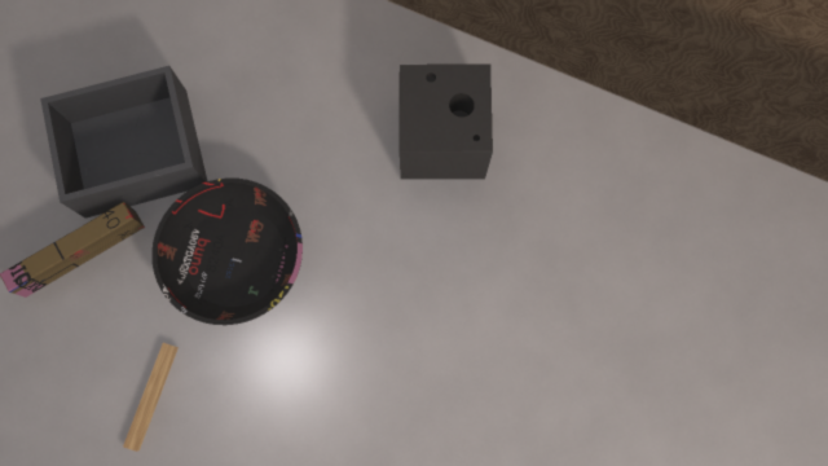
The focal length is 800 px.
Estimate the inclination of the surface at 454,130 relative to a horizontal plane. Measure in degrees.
0

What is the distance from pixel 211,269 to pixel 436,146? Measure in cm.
17.4

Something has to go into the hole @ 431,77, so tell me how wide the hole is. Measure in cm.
0.7

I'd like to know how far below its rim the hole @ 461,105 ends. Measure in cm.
2.9

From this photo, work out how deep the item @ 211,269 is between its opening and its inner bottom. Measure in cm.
2.1

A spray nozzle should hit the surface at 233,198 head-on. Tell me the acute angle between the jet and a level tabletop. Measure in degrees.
36

